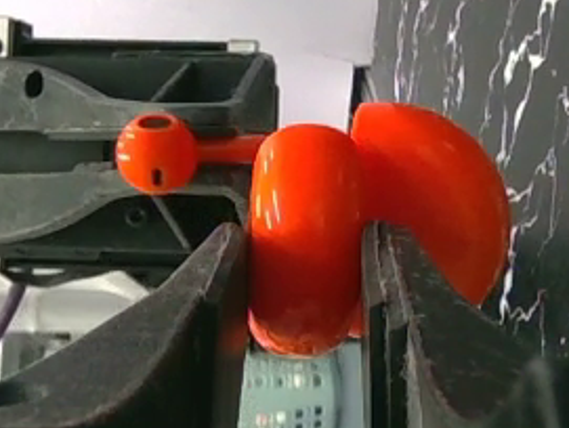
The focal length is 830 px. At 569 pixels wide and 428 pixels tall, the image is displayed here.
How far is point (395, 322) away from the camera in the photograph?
9.7 centimetres

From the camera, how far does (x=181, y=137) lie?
0.530 ft

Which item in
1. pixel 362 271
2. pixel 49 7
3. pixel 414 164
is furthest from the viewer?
pixel 49 7

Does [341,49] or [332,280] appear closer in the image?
[332,280]

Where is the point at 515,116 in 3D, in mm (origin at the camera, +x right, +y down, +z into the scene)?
(117, -49, 409)

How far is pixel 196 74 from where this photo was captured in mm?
242

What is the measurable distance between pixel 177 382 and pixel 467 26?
0.44 meters

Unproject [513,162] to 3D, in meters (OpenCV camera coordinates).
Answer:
(0.117, -0.026, 0.414)

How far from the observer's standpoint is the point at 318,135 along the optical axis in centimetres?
14.3

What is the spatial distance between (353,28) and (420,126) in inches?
26.36

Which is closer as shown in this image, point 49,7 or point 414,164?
point 414,164

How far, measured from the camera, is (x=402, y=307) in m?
0.10

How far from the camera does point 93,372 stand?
81 millimetres

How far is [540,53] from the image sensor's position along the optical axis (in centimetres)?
37.6

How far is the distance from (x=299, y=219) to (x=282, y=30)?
27.05 inches

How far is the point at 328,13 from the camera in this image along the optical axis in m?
0.79

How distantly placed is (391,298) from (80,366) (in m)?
0.04

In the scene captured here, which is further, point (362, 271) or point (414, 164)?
point (414, 164)

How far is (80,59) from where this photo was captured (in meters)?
0.25

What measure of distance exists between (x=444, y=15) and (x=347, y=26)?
26.8 cm

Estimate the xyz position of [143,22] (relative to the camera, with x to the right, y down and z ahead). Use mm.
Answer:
(-133, -184, 789)

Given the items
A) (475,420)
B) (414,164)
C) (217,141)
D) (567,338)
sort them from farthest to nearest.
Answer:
1. (567,338)
2. (217,141)
3. (414,164)
4. (475,420)

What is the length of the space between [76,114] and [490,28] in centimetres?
29.7
